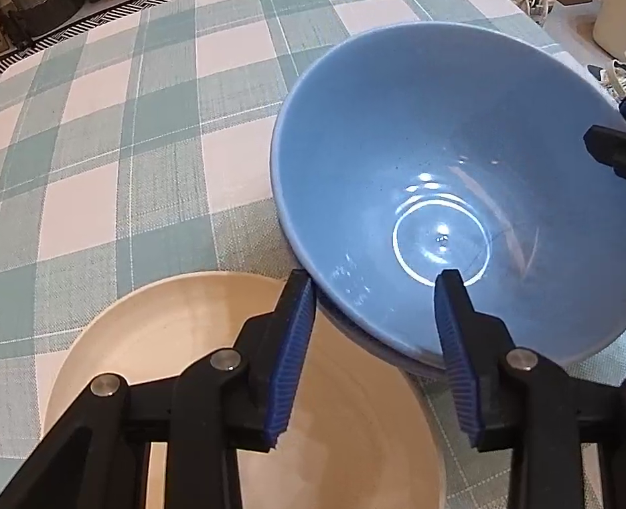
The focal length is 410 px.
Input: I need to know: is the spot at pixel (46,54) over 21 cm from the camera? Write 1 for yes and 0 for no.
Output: 1
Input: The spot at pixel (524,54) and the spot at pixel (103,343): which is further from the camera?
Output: spot at pixel (103,343)
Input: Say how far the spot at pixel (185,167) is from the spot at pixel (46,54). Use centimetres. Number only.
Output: 41.1
